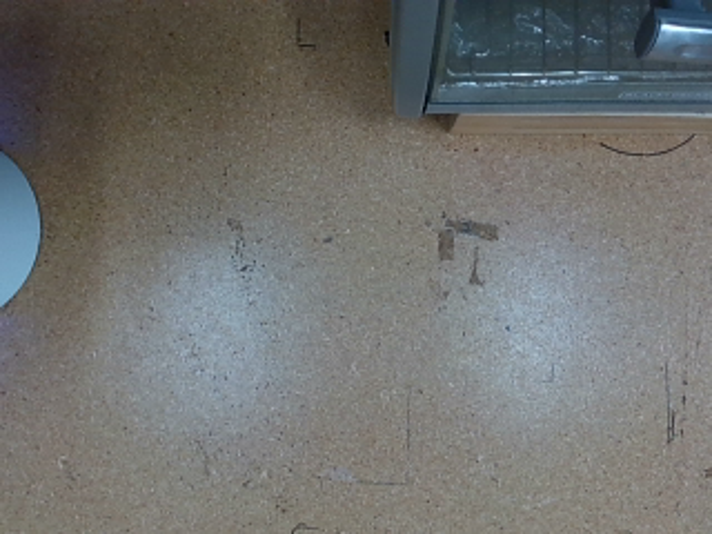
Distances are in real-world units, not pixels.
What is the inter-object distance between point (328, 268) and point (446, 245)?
0.090 metres

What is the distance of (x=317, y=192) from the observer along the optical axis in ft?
1.678

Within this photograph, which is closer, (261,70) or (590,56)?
(590,56)

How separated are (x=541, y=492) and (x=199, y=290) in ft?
0.975

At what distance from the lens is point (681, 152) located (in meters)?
0.510

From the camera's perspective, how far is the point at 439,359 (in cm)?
51.1

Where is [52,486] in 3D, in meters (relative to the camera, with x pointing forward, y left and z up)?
(0.511, 0.234, -0.166)

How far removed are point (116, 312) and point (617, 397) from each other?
1.243 feet

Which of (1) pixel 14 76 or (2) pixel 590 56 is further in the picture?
(1) pixel 14 76

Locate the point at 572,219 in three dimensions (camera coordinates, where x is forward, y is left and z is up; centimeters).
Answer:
(51.0, -15.4, 3.4)

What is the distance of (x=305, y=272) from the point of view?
511 millimetres

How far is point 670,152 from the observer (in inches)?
20.09

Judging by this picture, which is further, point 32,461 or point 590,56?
point 32,461

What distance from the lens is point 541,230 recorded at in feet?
1.675

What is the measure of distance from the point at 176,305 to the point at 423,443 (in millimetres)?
212

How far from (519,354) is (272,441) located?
196 mm

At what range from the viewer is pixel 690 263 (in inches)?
20.07

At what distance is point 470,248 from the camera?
1.677ft

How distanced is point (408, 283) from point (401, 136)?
0.363 ft

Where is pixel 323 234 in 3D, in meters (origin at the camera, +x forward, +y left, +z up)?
(0.511, 0.032, 0.022)

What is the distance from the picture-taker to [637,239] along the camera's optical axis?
0.510 meters
